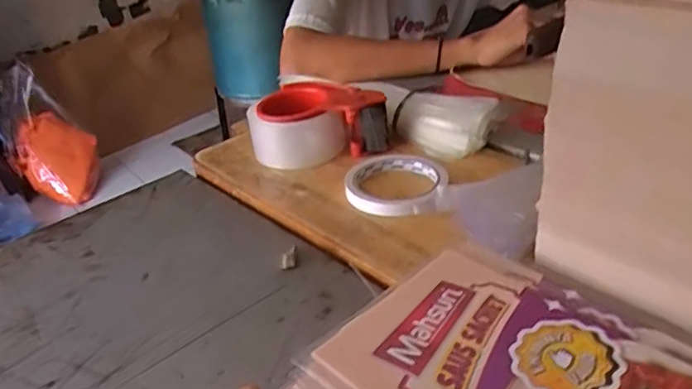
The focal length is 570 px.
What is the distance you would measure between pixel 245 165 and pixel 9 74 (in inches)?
79.44

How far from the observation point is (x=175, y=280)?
47.1cm

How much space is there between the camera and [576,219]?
1.127 ft

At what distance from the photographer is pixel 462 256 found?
0.375 metres

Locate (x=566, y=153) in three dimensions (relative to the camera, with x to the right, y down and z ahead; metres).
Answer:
(0.127, -0.024, 0.329)

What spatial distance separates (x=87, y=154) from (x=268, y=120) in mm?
2181

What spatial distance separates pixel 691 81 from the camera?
0.272 meters

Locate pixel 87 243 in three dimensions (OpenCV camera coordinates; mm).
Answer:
(-239, 45, 529)

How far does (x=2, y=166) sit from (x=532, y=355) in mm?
2498

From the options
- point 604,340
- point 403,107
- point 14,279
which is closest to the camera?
point 604,340

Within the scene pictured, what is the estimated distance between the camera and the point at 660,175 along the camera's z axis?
30.1 cm

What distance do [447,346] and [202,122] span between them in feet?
8.317

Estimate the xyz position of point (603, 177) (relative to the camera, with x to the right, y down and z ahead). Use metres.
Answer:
(0.145, -0.010, 0.323)

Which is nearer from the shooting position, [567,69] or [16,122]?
[567,69]

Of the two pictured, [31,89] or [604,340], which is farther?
[31,89]

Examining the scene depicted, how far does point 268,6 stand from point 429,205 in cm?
166.8

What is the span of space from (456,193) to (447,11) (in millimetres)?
711

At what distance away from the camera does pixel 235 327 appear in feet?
1.373

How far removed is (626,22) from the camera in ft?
0.926

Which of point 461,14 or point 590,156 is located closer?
point 590,156

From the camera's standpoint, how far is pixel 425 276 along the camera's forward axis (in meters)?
0.364

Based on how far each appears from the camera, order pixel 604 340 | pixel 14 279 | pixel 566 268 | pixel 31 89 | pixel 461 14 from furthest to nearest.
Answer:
pixel 31 89
pixel 461 14
pixel 14 279
pixel 566 268
pixel 604 340

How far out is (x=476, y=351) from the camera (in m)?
0.310
